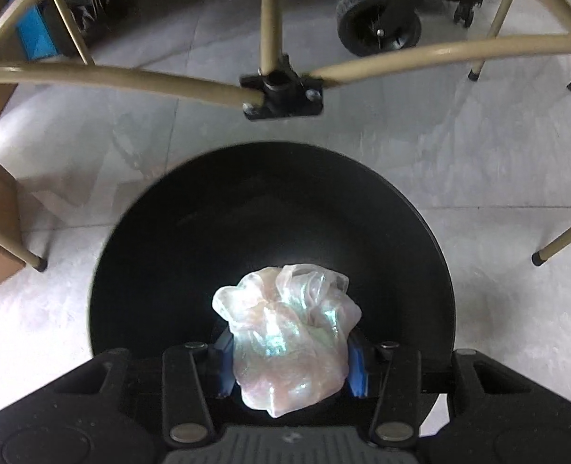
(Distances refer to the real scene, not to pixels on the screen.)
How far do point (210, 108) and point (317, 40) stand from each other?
11.58 inches

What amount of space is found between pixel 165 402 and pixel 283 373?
0.171 feet

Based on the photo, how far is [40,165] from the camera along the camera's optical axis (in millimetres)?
581

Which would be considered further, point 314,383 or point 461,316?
point 461,316

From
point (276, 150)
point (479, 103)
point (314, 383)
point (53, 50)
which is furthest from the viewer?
point (53, 50)

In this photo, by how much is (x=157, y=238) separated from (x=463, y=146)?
55.3cm

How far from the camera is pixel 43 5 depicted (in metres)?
0.580

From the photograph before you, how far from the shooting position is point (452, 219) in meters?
0.511

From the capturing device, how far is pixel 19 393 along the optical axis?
0.403 meters

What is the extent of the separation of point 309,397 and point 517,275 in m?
0.508

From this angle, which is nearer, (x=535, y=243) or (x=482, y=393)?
(x=482, y=393)

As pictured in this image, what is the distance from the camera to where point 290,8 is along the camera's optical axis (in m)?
0.756

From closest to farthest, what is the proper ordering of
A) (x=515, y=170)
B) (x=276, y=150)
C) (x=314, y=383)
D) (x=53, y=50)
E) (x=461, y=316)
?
(x=314, y=383)
(x=276, y=150)
(x=461, y=316)
(x=515, y=170)
(x=53, y=50)

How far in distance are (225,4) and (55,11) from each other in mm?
442

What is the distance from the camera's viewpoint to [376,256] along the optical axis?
10.54 inches

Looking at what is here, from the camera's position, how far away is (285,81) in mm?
195

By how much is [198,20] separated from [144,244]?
2.469ft

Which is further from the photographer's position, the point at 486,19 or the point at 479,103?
the point at 486,19

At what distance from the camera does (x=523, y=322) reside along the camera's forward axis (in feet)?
1.439

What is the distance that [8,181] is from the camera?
20.94 inches

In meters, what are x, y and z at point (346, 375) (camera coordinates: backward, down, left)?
(-0.114, 0.050, -0.021)

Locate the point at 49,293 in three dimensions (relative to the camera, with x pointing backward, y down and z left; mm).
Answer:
(-474, 96, 384)

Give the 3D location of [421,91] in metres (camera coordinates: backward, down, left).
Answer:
(-0.626, -0.283, -0.269)
